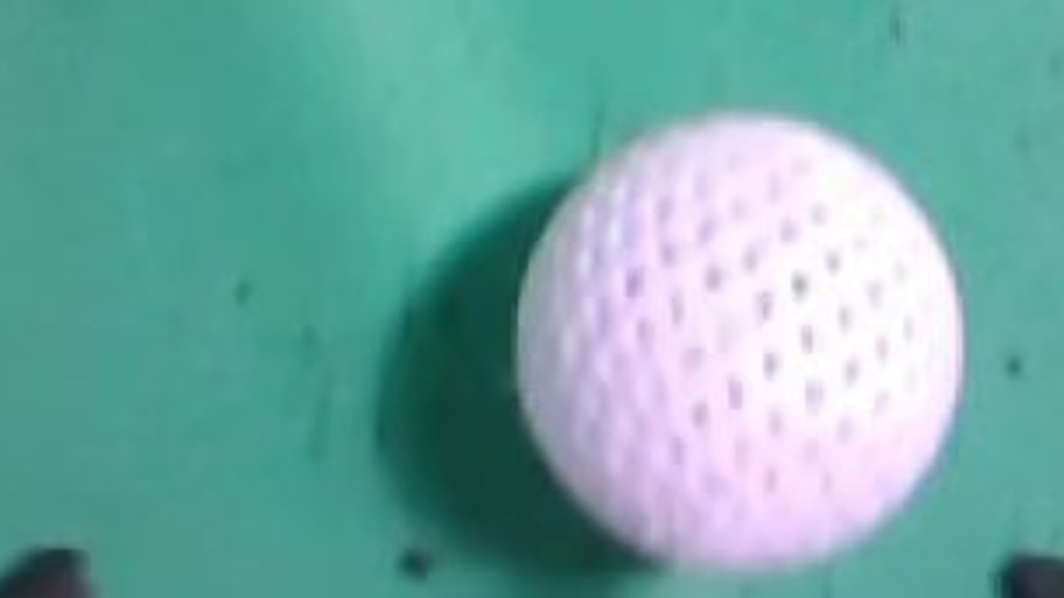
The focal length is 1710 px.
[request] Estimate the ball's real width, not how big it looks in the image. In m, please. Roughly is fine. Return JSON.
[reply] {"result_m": 0.04}
